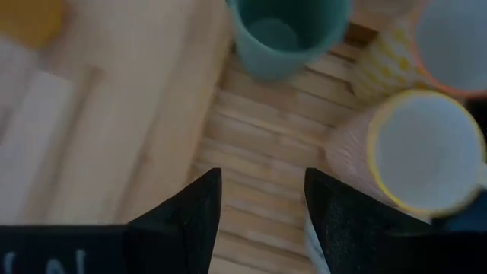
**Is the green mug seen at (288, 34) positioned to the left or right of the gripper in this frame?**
right

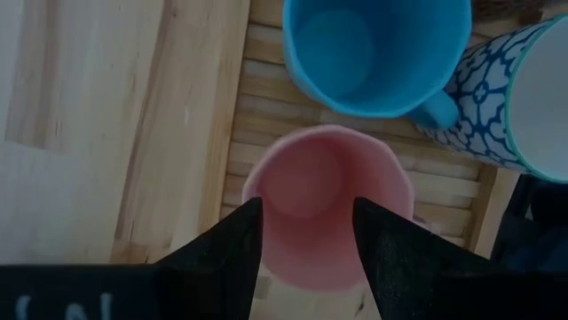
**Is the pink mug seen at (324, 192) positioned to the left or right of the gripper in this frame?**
right

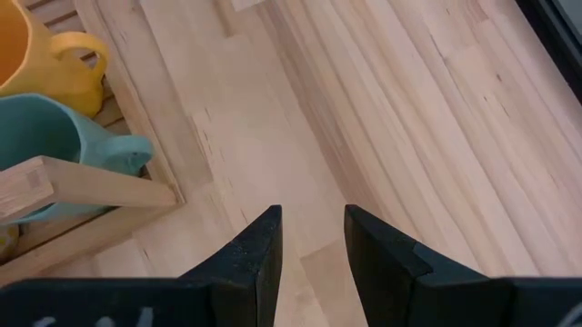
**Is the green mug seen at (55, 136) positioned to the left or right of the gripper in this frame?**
left

